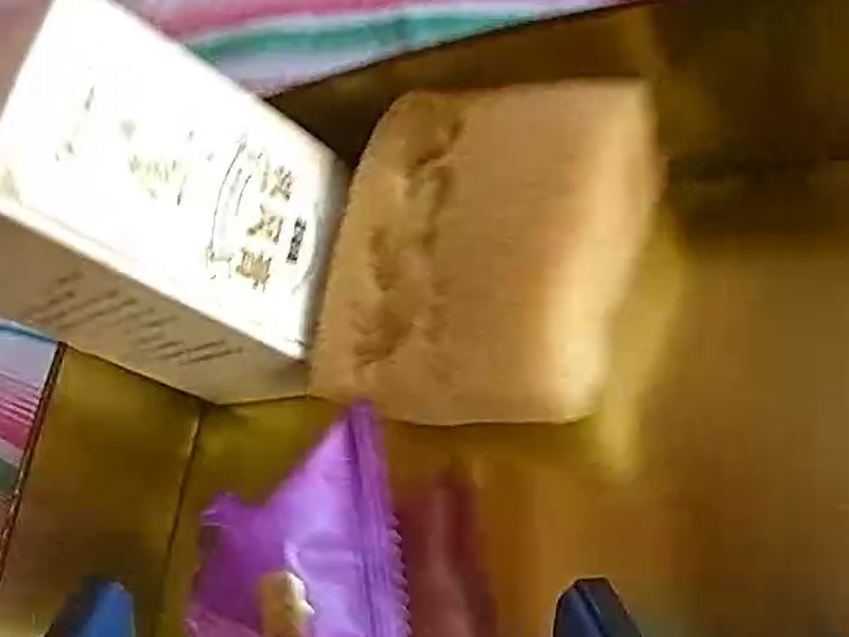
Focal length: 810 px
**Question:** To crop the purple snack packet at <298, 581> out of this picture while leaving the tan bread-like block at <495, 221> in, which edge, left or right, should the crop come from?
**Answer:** left

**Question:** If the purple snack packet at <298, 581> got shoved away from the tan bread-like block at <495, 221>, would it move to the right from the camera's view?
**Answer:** no

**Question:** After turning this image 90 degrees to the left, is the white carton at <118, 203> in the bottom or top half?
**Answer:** bottom

